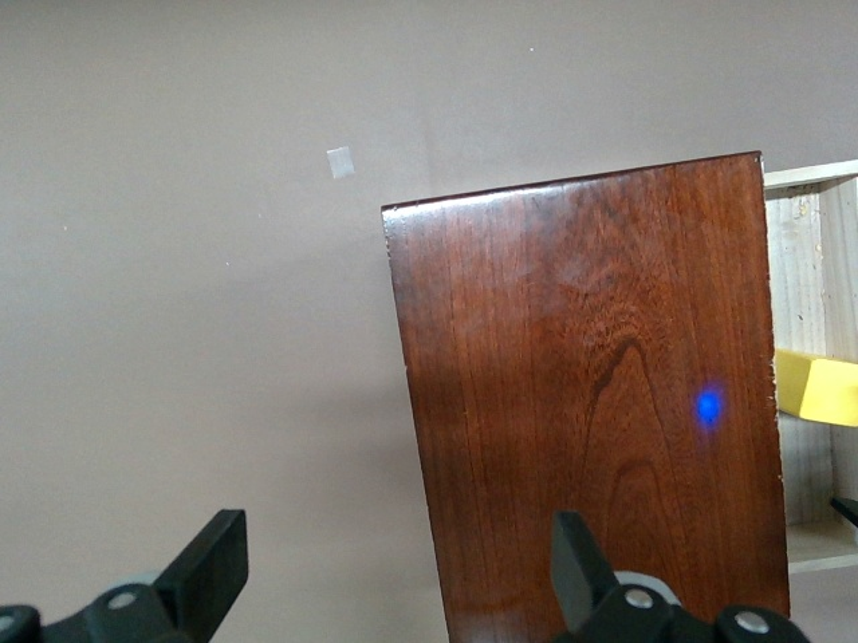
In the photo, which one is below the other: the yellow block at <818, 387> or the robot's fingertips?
the robot's fingertips
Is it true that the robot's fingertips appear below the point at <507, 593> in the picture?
no
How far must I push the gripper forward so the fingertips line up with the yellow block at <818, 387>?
235 mm
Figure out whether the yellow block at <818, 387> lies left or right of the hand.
right
